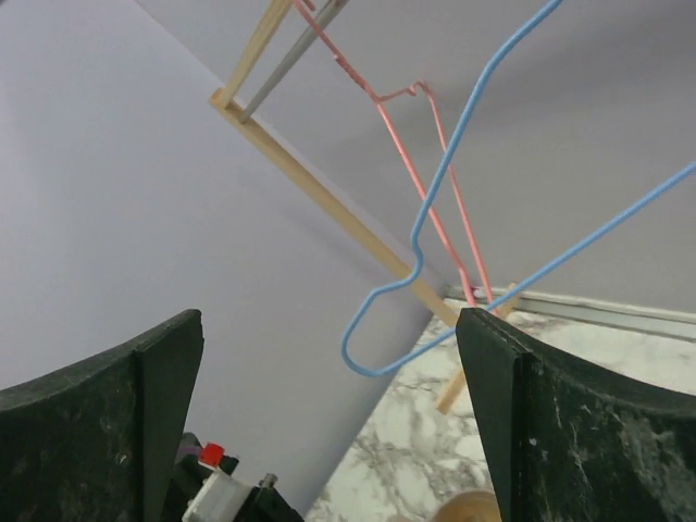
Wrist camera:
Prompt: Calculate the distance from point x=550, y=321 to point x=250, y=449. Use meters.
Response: ~0.595 metres

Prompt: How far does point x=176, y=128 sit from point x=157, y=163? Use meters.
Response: ~0.071 metres

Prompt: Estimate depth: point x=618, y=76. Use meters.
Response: ~0.355 metres

